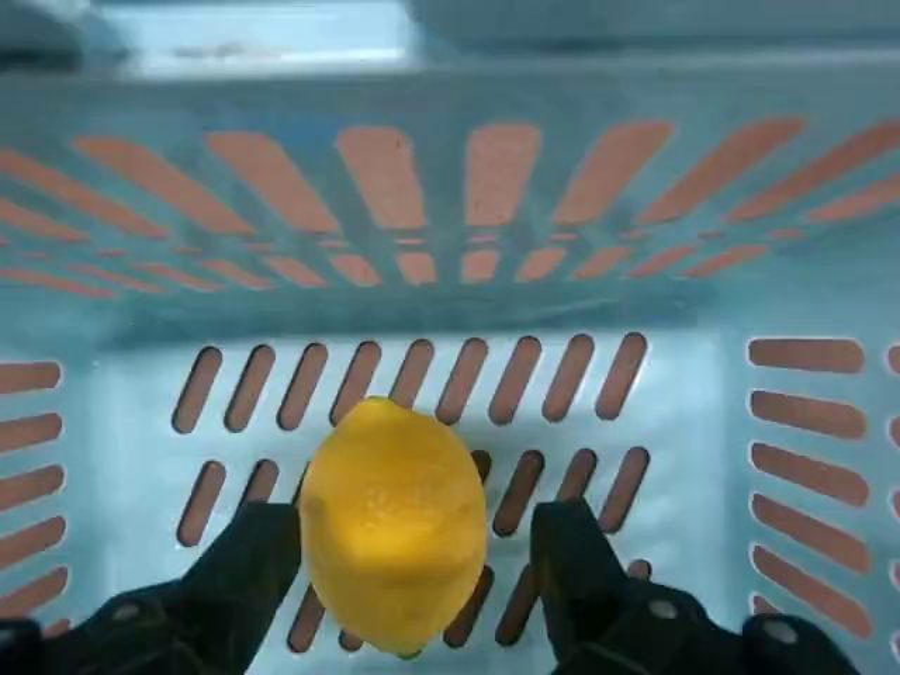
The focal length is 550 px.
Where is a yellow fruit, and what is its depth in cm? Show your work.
Position in the image: (391, 495)
Edge pixels: (336, 618), (449, 430)
Apparent size = √((449 − 336)² + (618 − 430)²) = 219 px
Actual size ≈ 6.6 cm
Distance from the camera = focal length × actual size ÷ apparent size = 550 × 6.6 ÷ 219 = 16.6 cm
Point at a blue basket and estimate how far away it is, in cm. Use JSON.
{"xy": [611, 256], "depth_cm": 16.1}
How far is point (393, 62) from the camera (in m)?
0.061
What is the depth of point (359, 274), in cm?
17.9
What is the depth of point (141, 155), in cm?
8.1
